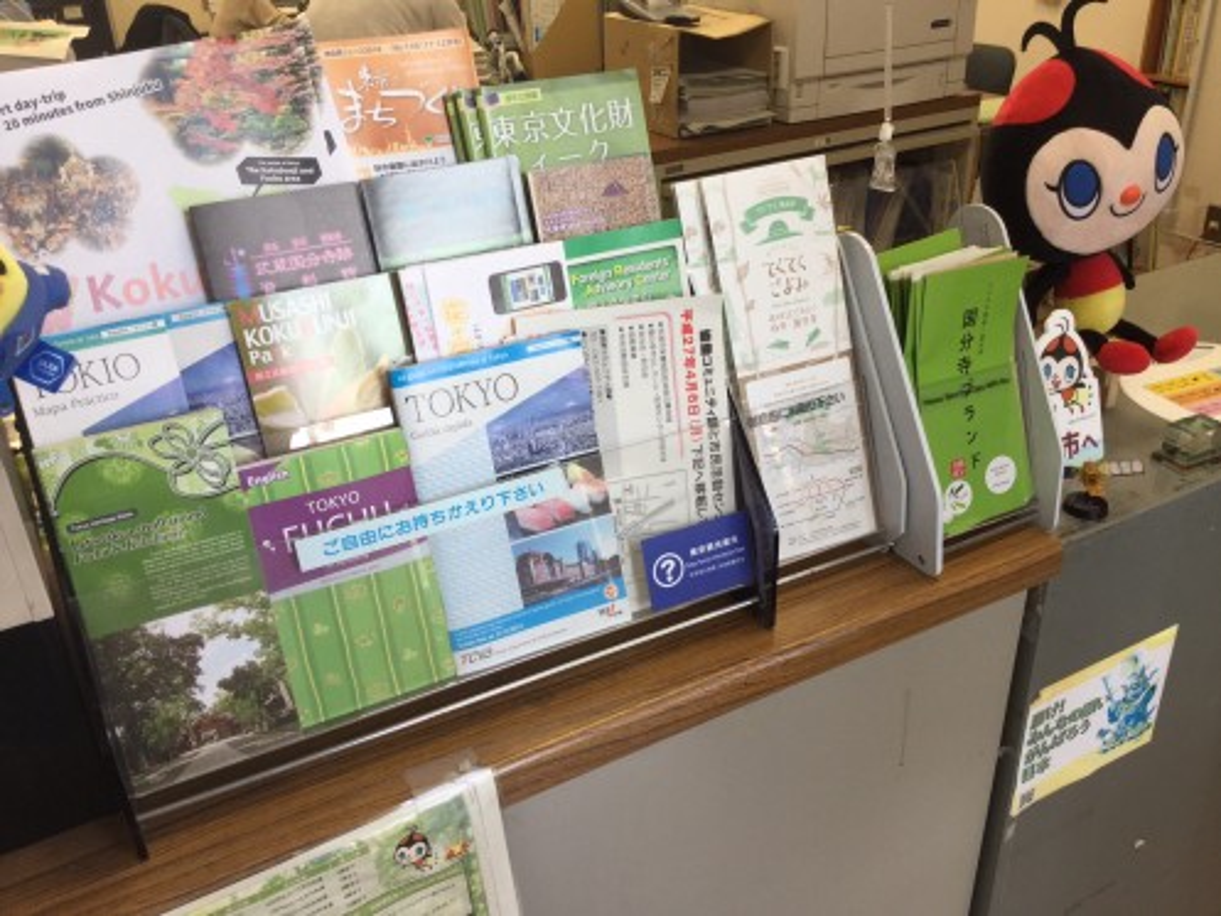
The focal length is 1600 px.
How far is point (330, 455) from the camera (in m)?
1.045
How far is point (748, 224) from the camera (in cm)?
117.9
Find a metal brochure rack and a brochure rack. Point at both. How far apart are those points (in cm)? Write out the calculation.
Metal brochure rack: pixel (905, 411), depth ≈ 123.3 cm
Brochure rack: pixel (443, 698), depth ≈ 113.8 cm
Gap across the image ≈ 40.2 cm
Depth gap = 123.3 - 113.8 = 9.5 cm
Distance = sqrt(gap across the image^2 + depth gap^2) = sqrt(40.2^2 + 9.5^2) = 41.3 cm
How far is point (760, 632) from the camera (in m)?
1.213
